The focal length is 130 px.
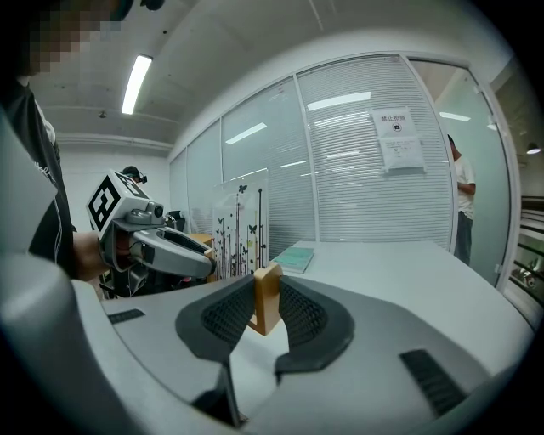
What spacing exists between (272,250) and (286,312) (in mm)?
1184

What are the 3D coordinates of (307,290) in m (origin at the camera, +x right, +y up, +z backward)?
(0.026, -0.053, -0.082)

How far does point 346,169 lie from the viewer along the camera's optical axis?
0.836 meters

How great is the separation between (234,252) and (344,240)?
98.1cm

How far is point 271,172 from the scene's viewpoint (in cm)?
116.9

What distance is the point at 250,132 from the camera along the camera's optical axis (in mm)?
1256

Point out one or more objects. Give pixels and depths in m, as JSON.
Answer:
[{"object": "printed card", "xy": [242, 223], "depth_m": 0.114}]

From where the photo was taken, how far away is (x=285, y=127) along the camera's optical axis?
3.431 feet

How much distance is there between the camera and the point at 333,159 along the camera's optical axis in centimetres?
87.5

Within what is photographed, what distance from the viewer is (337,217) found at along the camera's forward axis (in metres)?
0.901

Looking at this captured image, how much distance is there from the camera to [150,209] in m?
0.153

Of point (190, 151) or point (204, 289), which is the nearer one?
point (204, 289)

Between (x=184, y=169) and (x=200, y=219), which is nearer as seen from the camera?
(x=200, y=219)

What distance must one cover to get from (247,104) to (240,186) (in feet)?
5.692

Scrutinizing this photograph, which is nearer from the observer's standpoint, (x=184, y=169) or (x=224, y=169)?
(x=224, y=169)

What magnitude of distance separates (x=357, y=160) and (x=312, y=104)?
63.2 cm

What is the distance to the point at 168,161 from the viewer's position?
268.1 cm

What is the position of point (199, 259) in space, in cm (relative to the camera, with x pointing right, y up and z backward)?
(-7.5, -4.7, -12.1)
